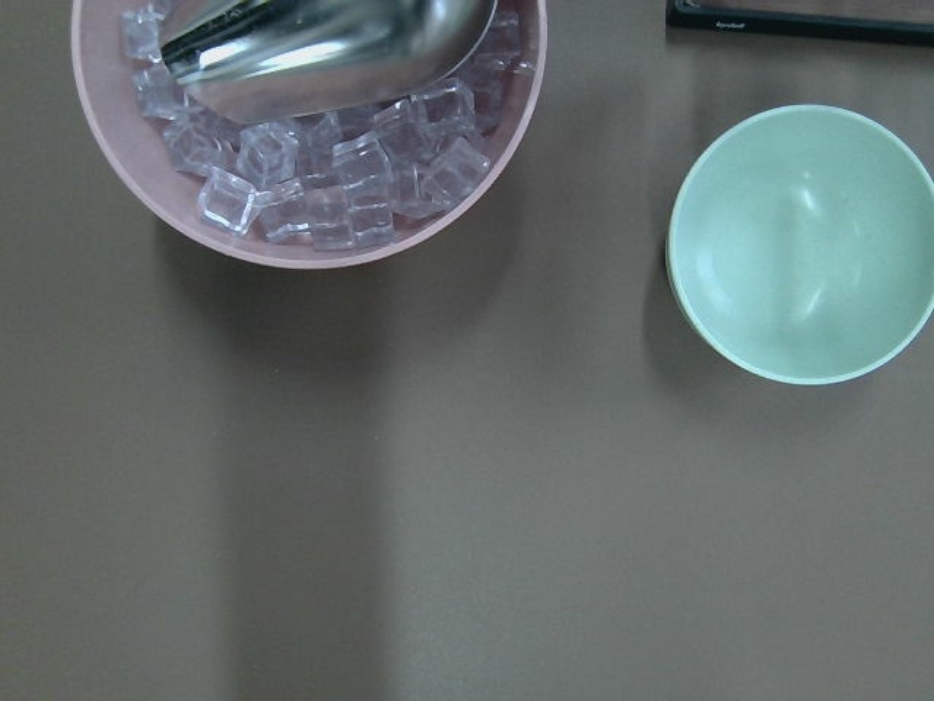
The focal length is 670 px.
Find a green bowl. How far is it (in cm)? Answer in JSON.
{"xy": [803, 230], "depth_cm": 37.7}
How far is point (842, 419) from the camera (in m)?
0.385
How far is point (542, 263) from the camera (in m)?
0.384
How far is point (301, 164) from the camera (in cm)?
32.4
